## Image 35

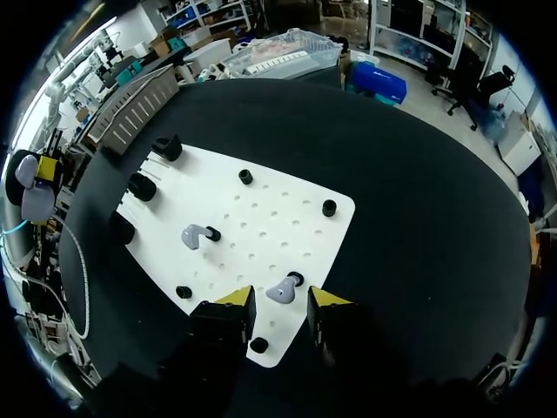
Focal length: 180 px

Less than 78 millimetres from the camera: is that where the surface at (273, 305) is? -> Nope.
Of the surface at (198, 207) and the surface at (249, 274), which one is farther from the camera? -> surface at (198, 207)
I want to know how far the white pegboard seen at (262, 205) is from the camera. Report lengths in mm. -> 159
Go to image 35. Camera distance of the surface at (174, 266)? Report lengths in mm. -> 154
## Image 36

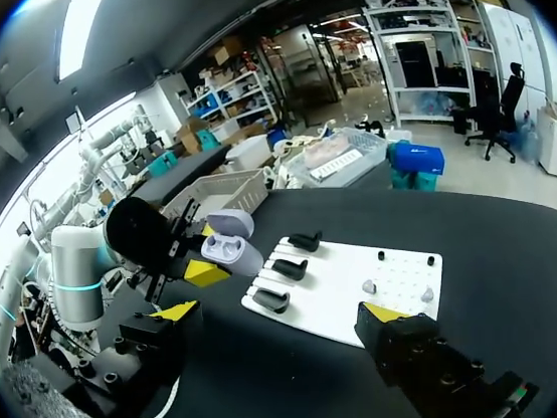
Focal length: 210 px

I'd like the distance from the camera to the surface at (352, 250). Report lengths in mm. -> 329
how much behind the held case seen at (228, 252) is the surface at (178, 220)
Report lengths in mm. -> 72
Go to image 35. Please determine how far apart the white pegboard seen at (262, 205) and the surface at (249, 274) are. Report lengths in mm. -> 60
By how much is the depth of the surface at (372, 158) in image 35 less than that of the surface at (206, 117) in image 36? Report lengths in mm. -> 4173
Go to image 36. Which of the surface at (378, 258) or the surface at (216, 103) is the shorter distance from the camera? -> surface at (378, 258)
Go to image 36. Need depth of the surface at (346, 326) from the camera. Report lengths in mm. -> 234
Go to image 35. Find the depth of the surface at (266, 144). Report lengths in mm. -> 193
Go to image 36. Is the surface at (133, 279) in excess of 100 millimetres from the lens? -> Yep.
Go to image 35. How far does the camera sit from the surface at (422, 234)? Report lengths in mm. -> 133
